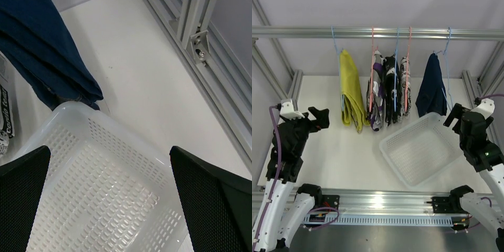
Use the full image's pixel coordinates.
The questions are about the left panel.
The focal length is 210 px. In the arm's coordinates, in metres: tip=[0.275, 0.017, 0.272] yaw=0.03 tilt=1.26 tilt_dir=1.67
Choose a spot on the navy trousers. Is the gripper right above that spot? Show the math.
Navy trousers: pixel (41, 50)
Spot straight below the gripper: (139, 183)
Gap right in the picture: about -0.079 m
Gap up in the picture: about 0.115 m
Picture right, in the arm's axes = (cos(yaw), sin(yaw)) = (cos(0.03), sin(0.03)) = (1.000, 0.030)
Picture up, in the arm's axes = (-sin(yaw), cos(yaw)) = (-0.030, 1.000)
Move = gap right * picture right + gap up * picture up = -0.079 * (1.000, 0.030) + 0.115 * (-0.030, 1.000) = (-0.082, 0.113) m
Target = tip + move = (0.275, 0.017) + (-0.082, 0.113) = (0.193, 0.130) m
Distance to move = sqrt((-0.082)^2 + 0.113^2) = 0.140 m
Lined up (within 0.02 m)? 0.140 >= 0.02, so no
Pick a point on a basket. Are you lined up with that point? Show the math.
Basket: pixel (115, 130)
Spot straight below the gripper: (139, 183)
Gap right in the picture: about -0.025 m
Gap up in the picture: about 0.070 m
Picture right, in the arm's axes = (cos(yaw), sin(yaw)) = (cos(0.03), sin(0.03)) = (1.000, 0.030)
Picture up, in the arm's axes = (-sin(yaw), cos(yaw)) = (-0.030, 1.000)
Move = gap right * picture right + gap up * picture up = -0.025 * (1.000, 0.030) + 0.070 * (-0.030, 1.000) = (-0.027, 0.069) m
Target = tip + move = (0.275, 0.017) + (-0.027, 0.069) = (0.248, 0.086) m
Distance to move = sqrt((-0.027)^2 + 0.069^2) = 0.074 m
Lined up (within 0.02 m)? 0.074 >= 0.02, so no
